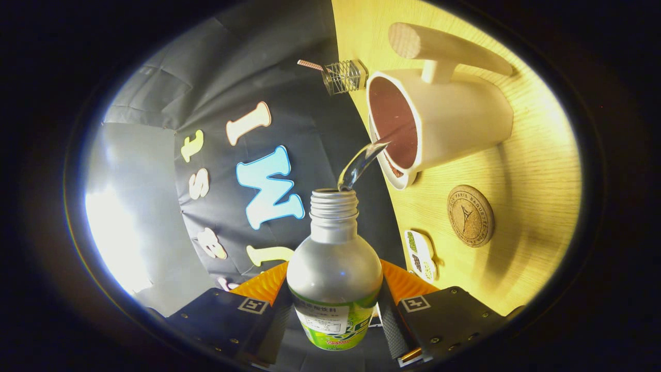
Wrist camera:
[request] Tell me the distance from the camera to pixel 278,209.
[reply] 65.7 centimeters
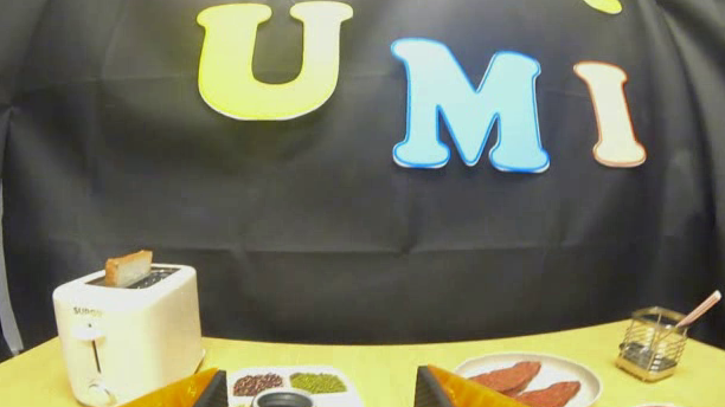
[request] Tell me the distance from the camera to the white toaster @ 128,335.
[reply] 29.6 centimeters
